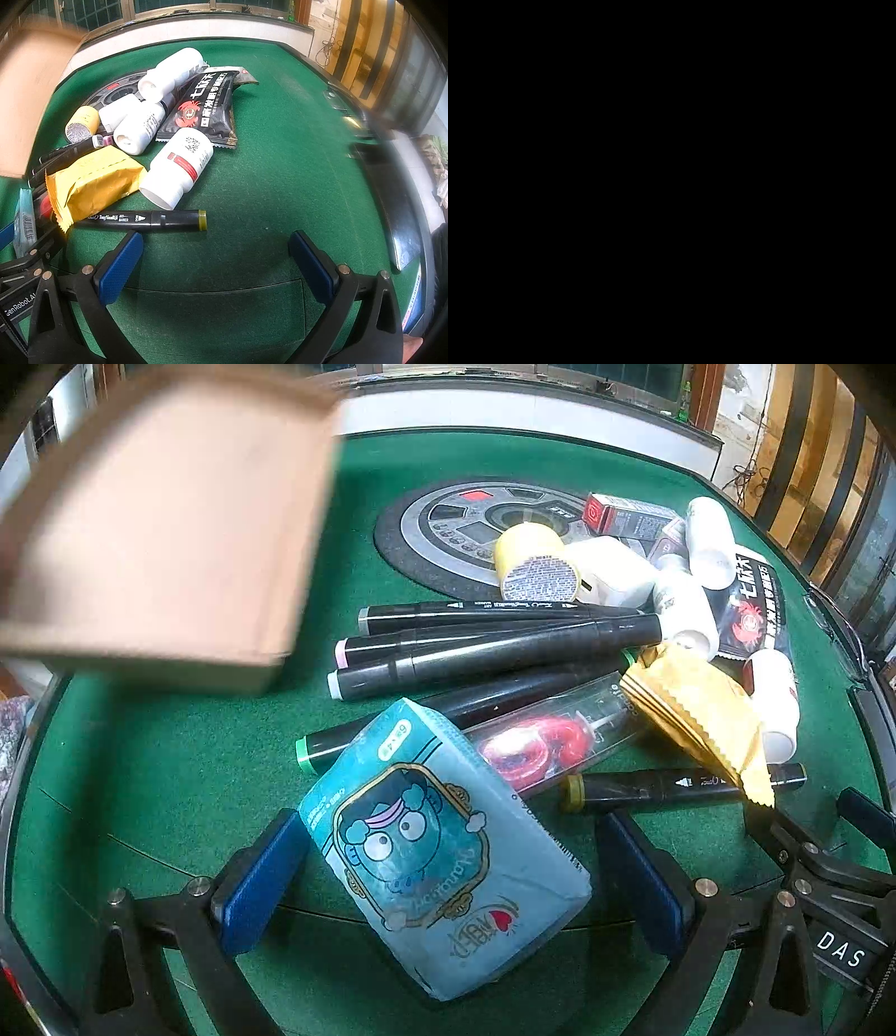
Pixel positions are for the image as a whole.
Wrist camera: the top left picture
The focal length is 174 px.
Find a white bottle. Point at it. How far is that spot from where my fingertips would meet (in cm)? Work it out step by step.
Where the fingertips would meet: at (217, 232), depth ~ 12.9 cm
White bottle: at (179, 165), depth ~ 11.6 cm
Ahead = object depth - fingertip depth = 11.6 - 12.9 = -1.3 cm
Right of the fingertips ~ -2.6 cm
Down from the fingertips ~ -4.9 cm
Distance = sqrt(ahead**2 + right**2 + down**2) = sqrt((-1.3)**2 + (-2.6)**2 + (-4.9)**2) = 5.7 cm
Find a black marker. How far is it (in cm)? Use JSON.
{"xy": [146, 220], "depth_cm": 11.3}
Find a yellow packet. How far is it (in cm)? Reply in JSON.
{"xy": [92, 179], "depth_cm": 10.0}
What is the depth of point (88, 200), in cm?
10.0
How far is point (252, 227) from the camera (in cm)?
12.2
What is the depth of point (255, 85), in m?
0.235
